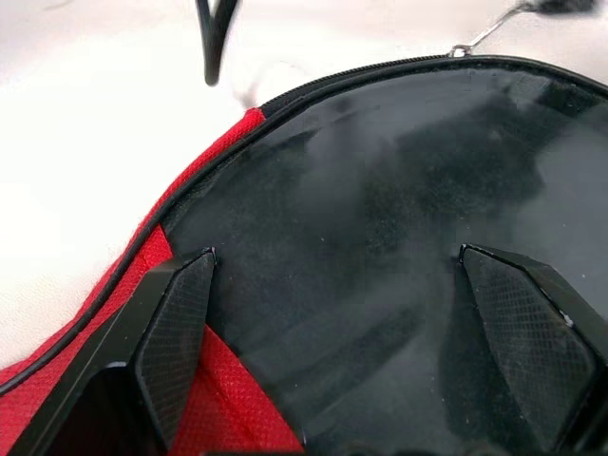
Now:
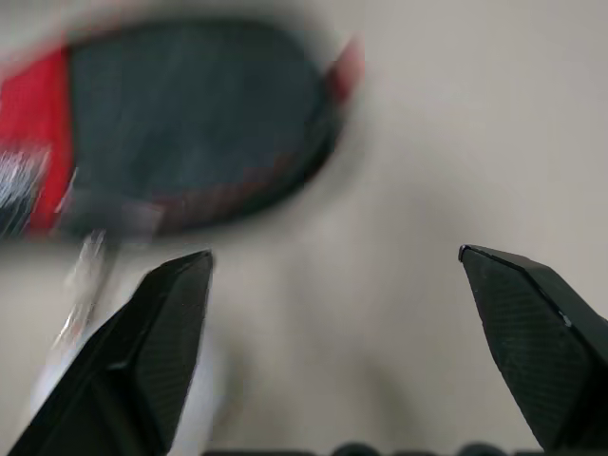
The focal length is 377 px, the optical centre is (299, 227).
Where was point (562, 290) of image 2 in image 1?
on the gripper
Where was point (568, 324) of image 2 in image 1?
on the gripper
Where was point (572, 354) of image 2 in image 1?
on the gripper
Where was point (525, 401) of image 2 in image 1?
on the gripper
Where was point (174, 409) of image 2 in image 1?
on the gripper
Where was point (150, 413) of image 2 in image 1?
on the gripper
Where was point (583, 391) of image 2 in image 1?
on the gripper
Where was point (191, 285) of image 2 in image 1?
on the gripper
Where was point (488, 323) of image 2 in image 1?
on the gripper
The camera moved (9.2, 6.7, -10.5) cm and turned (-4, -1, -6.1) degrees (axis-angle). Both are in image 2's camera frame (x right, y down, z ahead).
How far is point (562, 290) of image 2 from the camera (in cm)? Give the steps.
Match in image 1: it moves with the camera, so can't triangulate
Depth by eye ~ 7.1 cm
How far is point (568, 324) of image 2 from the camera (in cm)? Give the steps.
Match in image 1: it moves with the camera, so can't triangulate
Depth by eye ~ 6.3 cm
